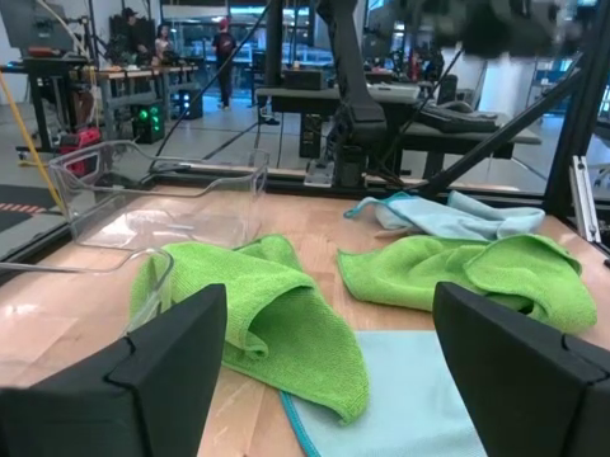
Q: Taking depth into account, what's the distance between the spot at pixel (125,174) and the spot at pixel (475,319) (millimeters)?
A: Close to 738 millimeters.
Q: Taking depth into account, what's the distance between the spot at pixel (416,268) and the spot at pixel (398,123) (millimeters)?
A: Close to 765 millimeters.
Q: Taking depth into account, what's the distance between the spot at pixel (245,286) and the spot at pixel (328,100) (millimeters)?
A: Close to 943 millimeters.
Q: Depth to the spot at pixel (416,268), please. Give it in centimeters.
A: The depth is 48.8 centimeters.
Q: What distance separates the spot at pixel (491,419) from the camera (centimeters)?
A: 8.3 centimeters from the camera.
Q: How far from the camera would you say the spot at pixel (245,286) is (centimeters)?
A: It's about 33.8 centimeters away.
